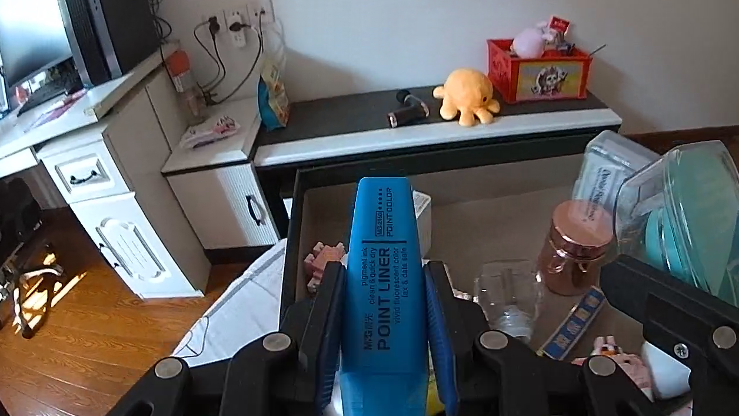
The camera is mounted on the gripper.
Operator: How far is the orange plush octopus at (468, 98) located from the blue highlighter at (385, 280)?
Robot: ~97.8 centimeters
Operator: Can I get the width of the orange plush octopus?
Robot: 17.4 centimeters
Operator: which is nearer, the low black-and-white bench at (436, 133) or the blue highlighter
Robot: I'd say the blue highlighter.
Operator: Could you estimate how far the copper-lidded jar is from the camera?
Robot: 19.9 centimeters, roughly.
Operator: When you look at this picture and think about how far things are from the camera, which would you say is nearer, the computer or the dark open box?
Robot: Pretty sure it's the dark open box.
